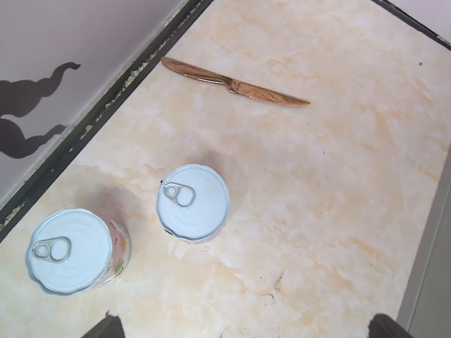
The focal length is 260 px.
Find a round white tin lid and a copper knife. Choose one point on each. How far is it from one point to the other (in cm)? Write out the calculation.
Round white tin lid: at (68, 254), depth ≈ 23.7 cm
Copper knife: at (240, 87), depth ≈ 36.6 cm
Offset in the image plane ≈ 24.6 cm
Depth offset = 36.6 − 23.7 = 12.9 cm
Straight-line distance = √(offset in the image plane² + depth offset²) = √(24.6² + 12.9²) = 27.8 cm
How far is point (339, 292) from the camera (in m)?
0.316
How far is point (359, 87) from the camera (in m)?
0.393
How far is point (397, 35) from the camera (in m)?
0.428
